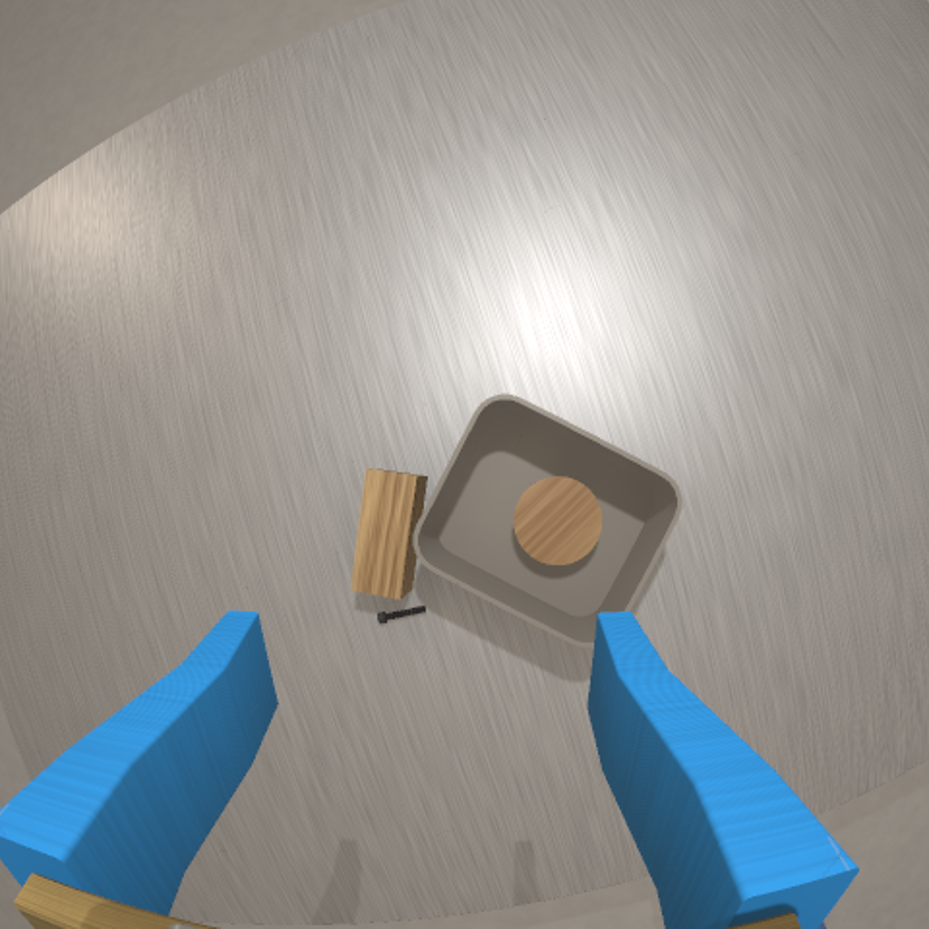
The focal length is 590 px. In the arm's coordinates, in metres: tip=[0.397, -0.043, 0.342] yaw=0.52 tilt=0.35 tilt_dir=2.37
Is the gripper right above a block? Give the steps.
Block: at (388, 533)
Where the gripper would land: (503, 536)
Error right in the image ≈ -0.069 m
Error up in the image ≈ 0.005 m
Image right, in the arm's axes = (cos(yaw), sin(yaw)) = (cos(0.52), sin(0.52)) = (0.868, 0.497)
Image up, in the arm's axes = (-sin(yaw), cos(yaw)) = (-0.497, 0.868)
Move = error right · image right + error up · image up = -0.069 · (0.868, 0.497) + 0.005 · (-0.497, 0.868) = (-0.062, -0.030) m
Goal = tip + move = (0.397, -0.043) + (-0.062, -0.030) = (0.335, -0.073) m
Length of the move = √((-0.062)² + (-0.030)²) = 0.069 m
Lined up (within 0.02 m)? 0.069 ≥ 0.02, so no
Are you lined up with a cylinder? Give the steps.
Cylinder: at (558, 521)
Where the gripper would land: (503, 536)
Error right in the image ≈ 0.035 m
Error up in the image ≈ 0.010 m
Image right, in the arm's axes = (cos(yaw), sin(yaw)) = (cos(0.52), sin(0.52)) = (0.868, 0.497)
Image up, in the arm's axes = (-sin(yaw), cos(yaw)) = (-0.497, 0.868)
Move = error right · image right + error up · image up = 0.035 · (0.868, 0.497) + 0.010 · (-0.497, 0.868) = (0.025, 0.026) m
Goal = tip + move = (0.397, -0.043) + (0.025, 0.026) = (0.422, -0.017) m
Length of the move = √(0.025² + 0.026²) = 0.036 m
Lined up (within 0.02 m)? 0.036 ≥ 0.02, so no
